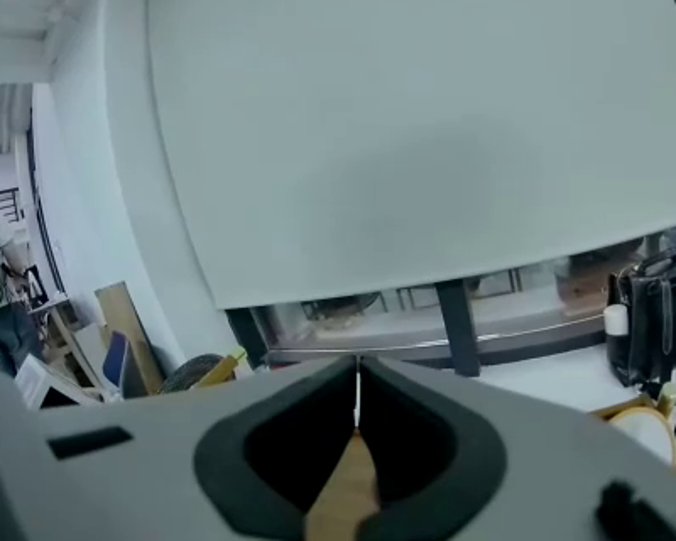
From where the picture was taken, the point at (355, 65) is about 49.7 cm away.
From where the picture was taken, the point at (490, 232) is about 52.2 cm away.
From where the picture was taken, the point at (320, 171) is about 63.5 cm away.
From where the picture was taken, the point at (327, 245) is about 70.8 cm away.
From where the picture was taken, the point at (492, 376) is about 69.6 cm away.
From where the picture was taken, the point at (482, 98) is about 42.2 cm away.
